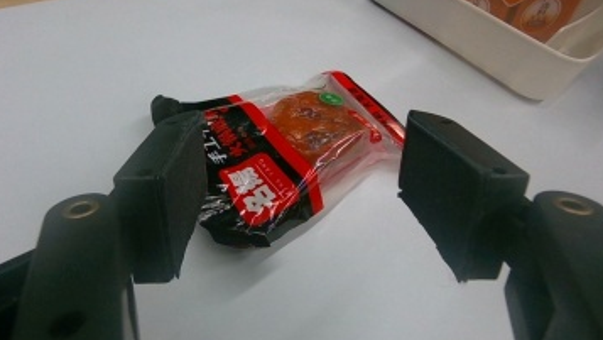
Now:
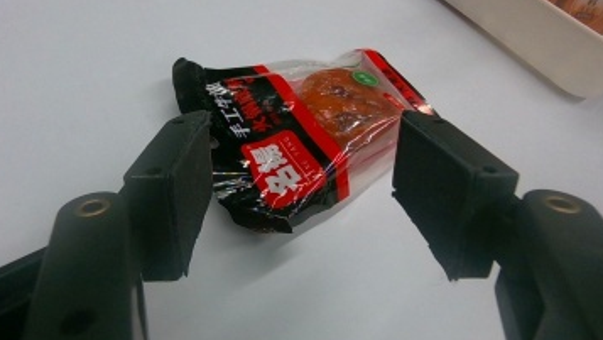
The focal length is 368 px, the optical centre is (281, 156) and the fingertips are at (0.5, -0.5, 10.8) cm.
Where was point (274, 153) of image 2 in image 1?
[250, 175]
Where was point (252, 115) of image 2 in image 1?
[228, 142]
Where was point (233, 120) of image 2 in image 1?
[211, 148]
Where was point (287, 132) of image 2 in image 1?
[262, 155]
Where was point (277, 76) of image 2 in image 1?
[250, 104]
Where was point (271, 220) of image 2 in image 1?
[250, 237]
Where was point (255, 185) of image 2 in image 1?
[234, 206]
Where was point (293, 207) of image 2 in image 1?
[269, 223]
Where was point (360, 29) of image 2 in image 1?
[327, 53]
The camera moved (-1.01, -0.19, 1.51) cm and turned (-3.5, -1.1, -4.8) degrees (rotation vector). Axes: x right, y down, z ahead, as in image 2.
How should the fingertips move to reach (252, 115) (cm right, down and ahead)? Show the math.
In image 1: (228, 142)
Lens distortion: small
Corrected for the turn = (228, 142) rotated by (3.5, 1.1, 4.8) degrees = (237, 115)
Parallax in x = 237 - 252 = -15 px
Pixels from centre = 237 - 281 = -44 px
Depth = (focal length * move right - pixels from centre * move ahead) / parallax = (368 * (-1.01) - (-44) * 1.51) / (-15) = (-371.68 - (-66.44)) / (-15) = -305.24 / (-15) = 20.3 cm
Right of the camera = (x - centre x) * depth / focal length = (252 - 281) * 20.3 / 368 = -1.6 cm
Down from the camera = (y - centre y) * depth / focal length = (115 - 156) * 20.3 / 368 = -2.3 cm
Offset = (right, down, depth) - fingertips = (-1.6, -2.3, 20.3) - (0.5, -0.5, 10.8) = (-2.1, -1.8, 9.5) cm
Would the fingertips close on that exact spot? no
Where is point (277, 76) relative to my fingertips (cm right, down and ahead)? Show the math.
In image 1: (250, 104)
Lens distortion: small
Corrected for the turn = (250, 104) rotated by (3.5, 1.1, 4.8) degrees = (262, 79)
Parallax in x = 262 - 277 = -15 px
Pixels from centre = 262 - 281 = -19 px
Depth = (focal length * move right - pixels from centre * move ahead) / parallax = (368 * (-1.01) - (-19) * 1.51) / (-15) = (-371.68 - (-28.69)) / (-15) = -342.99 / (-15) = 22.9 cm
Right of the camera = (x - centre x) * depth / focal length = (277 - 281) * 22.9 / 368 = -0.2 cm
Down from the camera = (y - centre y) * depth / focal length = (76 - 156) * 22.9 / 368 = -5.0 cm
Offset = (right, down, depth) - fingertips = (-0.2, -5.0, 22.9) - (0.5, -0.5, 10.8) = (-0.7, -4.5, 12.1) cm
Would the fingertips close on that exact spot? no
